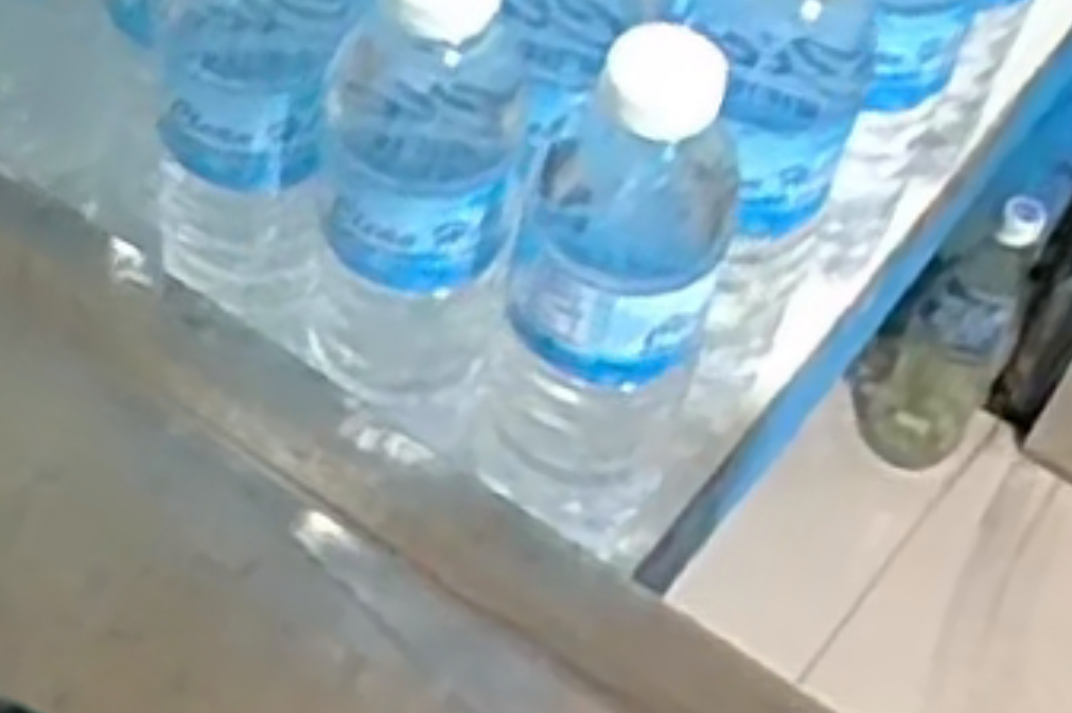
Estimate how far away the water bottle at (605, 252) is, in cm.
58.7
